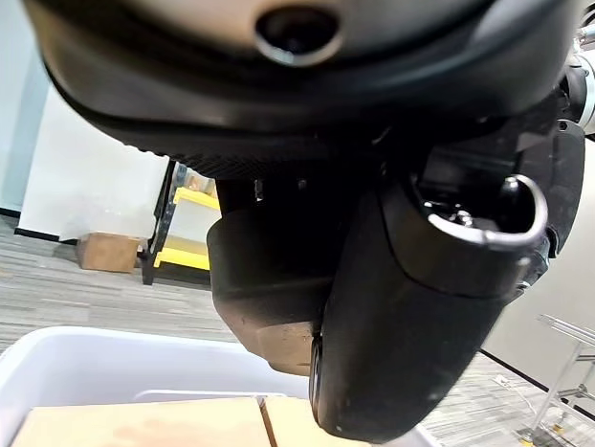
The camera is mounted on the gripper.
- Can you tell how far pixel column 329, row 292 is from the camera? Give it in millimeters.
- 92mm
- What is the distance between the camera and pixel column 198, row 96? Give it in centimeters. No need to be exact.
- 5cm
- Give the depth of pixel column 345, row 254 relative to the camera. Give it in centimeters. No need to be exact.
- 8cm
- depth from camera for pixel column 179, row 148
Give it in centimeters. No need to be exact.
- 7cm
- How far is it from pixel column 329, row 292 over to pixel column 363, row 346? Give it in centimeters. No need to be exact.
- 2cm
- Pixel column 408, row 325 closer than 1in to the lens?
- no
